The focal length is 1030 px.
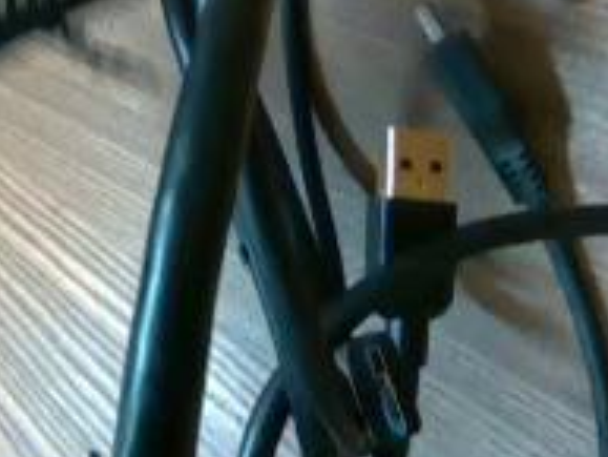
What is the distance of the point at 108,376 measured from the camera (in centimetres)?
36.4

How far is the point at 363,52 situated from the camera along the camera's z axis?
0.915 ft

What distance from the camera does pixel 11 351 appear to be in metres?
0.406

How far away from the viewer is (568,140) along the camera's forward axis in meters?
0.245

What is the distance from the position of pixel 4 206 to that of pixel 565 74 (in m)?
0.238

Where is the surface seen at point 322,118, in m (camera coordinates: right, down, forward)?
(0.004, -0.031, 0.290)

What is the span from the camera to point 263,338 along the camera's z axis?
1.031ft

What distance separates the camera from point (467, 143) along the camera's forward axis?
0.262 m

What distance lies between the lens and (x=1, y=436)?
415 millimetres

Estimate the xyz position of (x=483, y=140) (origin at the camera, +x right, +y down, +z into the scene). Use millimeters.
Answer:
(41, -21, 248)

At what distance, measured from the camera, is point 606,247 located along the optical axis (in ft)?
0.795

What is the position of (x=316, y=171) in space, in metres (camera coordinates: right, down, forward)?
(0.002, -0.016, 0.289)

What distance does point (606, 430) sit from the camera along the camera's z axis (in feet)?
0.796

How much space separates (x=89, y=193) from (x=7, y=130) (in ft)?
0.186
